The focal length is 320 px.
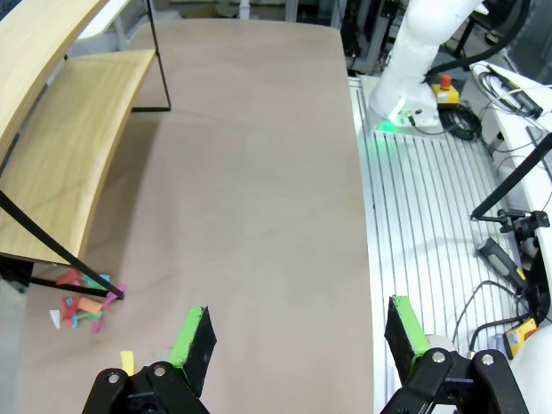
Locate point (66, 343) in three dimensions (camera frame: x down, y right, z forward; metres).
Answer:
(0.218, -0.340, 0.411)

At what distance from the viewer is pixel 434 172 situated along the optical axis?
31.67 inches

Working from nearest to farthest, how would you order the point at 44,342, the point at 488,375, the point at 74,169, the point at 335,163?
1. the point at 488,375
2. the point at 74,169
3. the point at 44,342
4. the point at 335,163

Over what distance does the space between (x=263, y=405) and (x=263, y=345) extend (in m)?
0.09

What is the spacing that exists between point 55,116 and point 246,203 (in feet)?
1.19

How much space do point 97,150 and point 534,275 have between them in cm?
98.2

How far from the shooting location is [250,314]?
1.531ft

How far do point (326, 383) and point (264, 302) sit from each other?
0.16 m

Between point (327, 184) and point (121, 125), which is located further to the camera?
point (327, 184)

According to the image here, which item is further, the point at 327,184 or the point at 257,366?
the point at 327,184

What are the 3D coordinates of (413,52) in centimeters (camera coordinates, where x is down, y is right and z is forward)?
(-37.6, 33.3, 67.4)

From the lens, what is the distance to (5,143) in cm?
19.1

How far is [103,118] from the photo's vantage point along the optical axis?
0.42m

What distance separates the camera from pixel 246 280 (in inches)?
19.37

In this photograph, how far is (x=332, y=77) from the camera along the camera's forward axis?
740 mm

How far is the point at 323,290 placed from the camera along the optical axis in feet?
1.61

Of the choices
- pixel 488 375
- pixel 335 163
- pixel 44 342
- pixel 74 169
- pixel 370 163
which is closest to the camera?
pixel 488 375

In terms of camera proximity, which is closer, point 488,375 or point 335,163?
point 488,375

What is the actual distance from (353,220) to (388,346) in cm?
27.1

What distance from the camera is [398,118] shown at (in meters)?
0.84

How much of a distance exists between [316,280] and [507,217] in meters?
0.52

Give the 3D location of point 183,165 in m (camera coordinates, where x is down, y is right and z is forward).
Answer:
(-0.078, -0.173, 0.585)

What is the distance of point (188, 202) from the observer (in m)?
0.55
